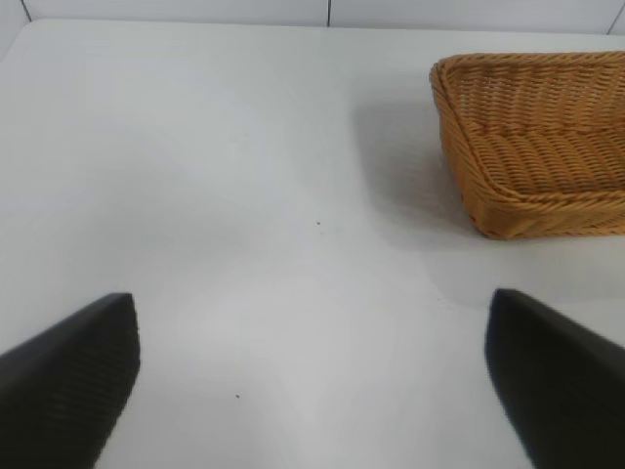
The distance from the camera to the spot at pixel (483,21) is 28 in.
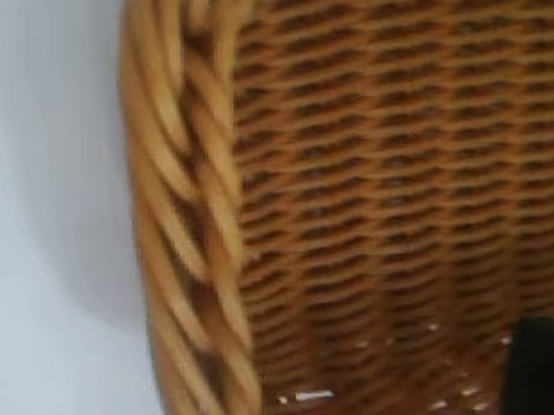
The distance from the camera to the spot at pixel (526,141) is 10 in.
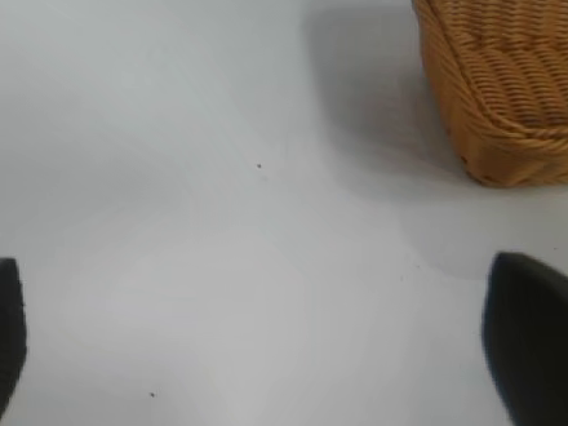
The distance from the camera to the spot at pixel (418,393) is 15 in.
